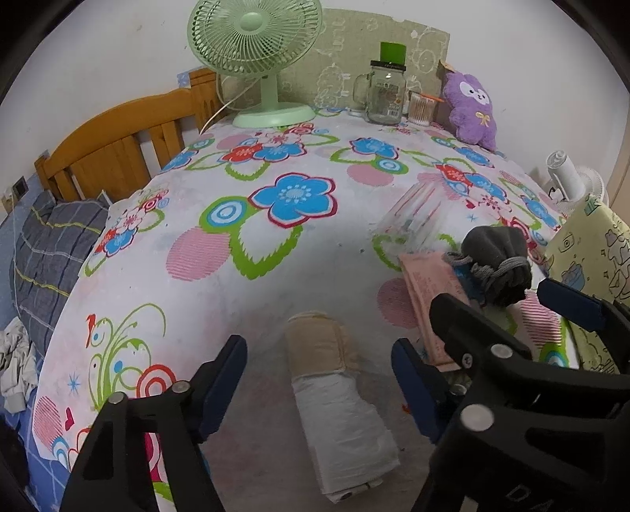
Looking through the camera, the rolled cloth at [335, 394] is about 10.0 cm away.
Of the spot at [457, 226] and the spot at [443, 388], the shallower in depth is the spot at [443, 388].
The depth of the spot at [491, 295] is 13.5 cm.
